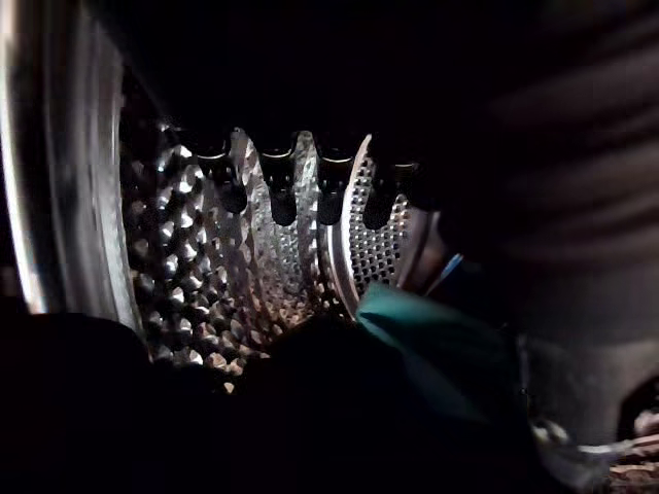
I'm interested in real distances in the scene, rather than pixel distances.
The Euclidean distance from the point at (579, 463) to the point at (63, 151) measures 8 in.
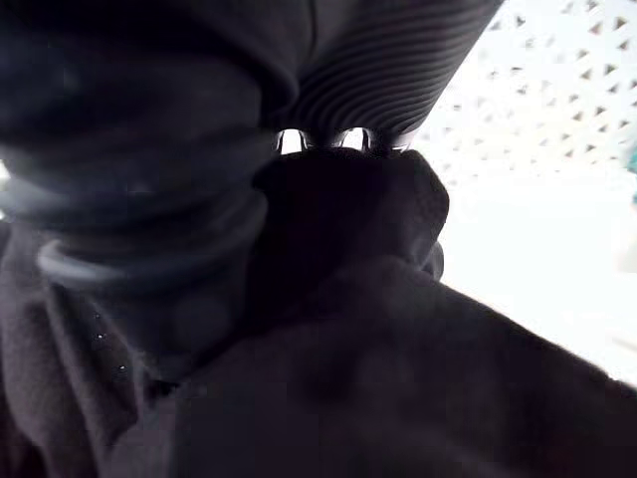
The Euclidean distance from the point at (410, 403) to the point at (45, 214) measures 3 in.
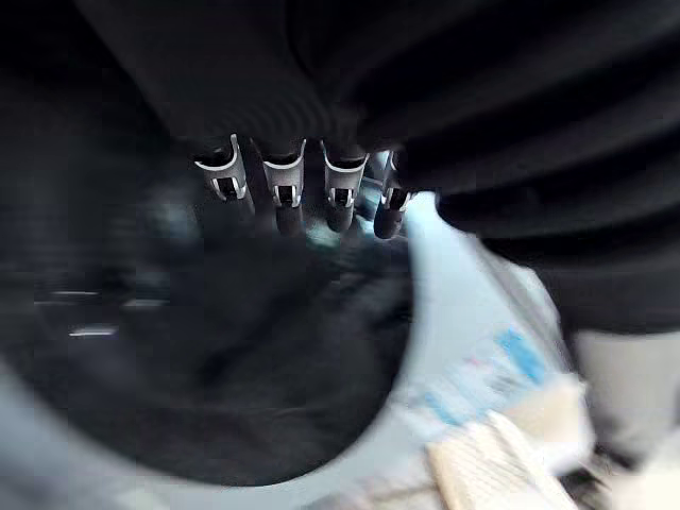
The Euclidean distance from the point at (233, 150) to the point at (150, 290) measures 5 in.
